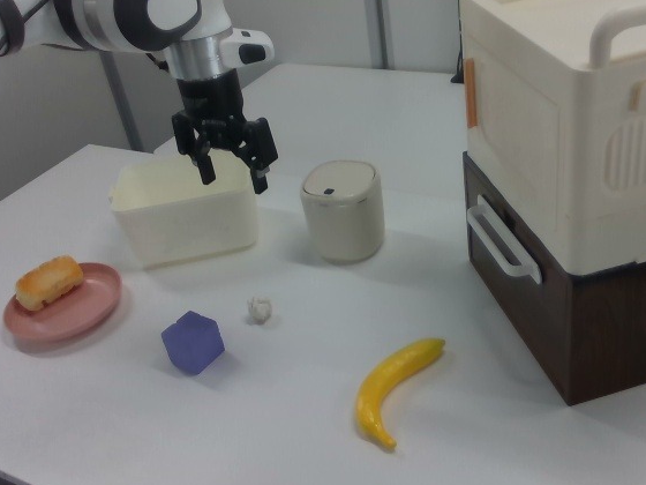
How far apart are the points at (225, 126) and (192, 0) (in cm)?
17.7
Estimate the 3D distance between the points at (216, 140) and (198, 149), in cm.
3.3
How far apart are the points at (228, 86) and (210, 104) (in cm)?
3.2
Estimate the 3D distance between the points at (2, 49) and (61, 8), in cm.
7.6
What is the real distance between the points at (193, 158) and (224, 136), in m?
0.084
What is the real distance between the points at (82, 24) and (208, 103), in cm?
17.2
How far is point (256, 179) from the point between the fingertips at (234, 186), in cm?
5.5
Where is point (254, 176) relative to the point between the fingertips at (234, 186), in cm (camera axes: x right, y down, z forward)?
3.4, -1.1, -4.5
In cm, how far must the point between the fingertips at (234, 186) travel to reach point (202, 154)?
6.3
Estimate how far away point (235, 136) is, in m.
0.898
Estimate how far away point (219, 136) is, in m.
0.900
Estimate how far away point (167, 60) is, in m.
0.846
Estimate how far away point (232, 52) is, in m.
0.842
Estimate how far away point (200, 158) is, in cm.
96.0
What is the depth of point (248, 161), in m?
0.907
